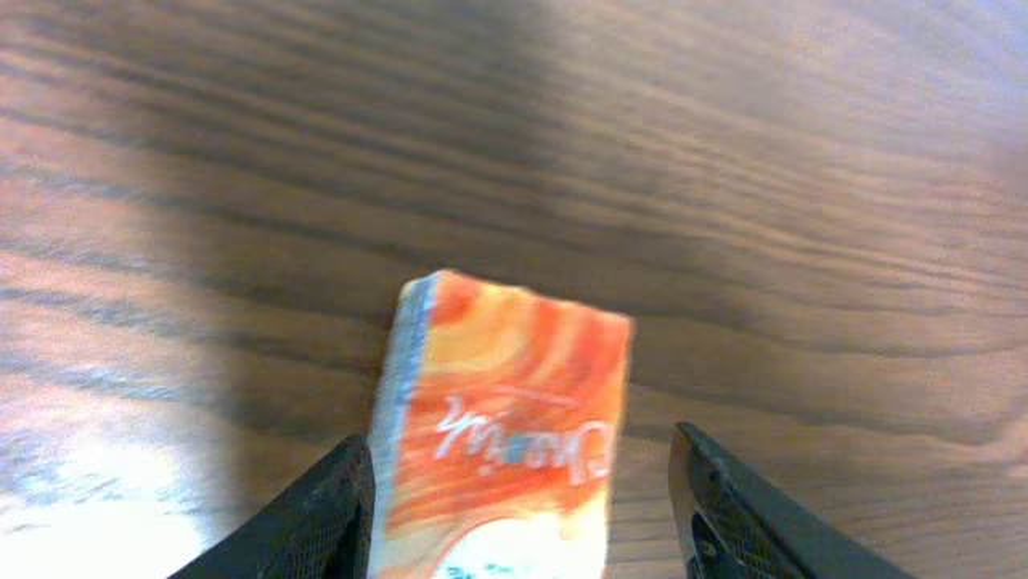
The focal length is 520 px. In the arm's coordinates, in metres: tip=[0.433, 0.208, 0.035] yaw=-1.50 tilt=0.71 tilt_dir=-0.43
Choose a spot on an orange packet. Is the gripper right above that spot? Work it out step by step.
Orange packet: pixel (498, 407)
Going straight down, the gripper lands at: (503, 476)
Offset right in the image ≈ 0.000 m
Offset up in the image ≈ 0.012 m
Image right, in the arm's axes = (cos(yaw), sin(yaw)) = (cos(-1.50), sin(-1.50)) = (0.071, -0.997)
Image up, in the arm's axes = (-sin(yaw), cos(yaw)) = (0.997, 0.071)
Move = offset right × image right + offset up × image up = 0.000 × (0.071, -0.997) + 0.012 × (0.997, 0.071) = (0.012, 0.001) m
Target = tip + move = (0.433, 0.208) + (0.012, 0.001) = (0.445, 0.209) m
Length of the move = √(0.012² + 0.001²) = 0.012 m
Lined up (within 0.02 m)? 0.012 < 0.02, so yes
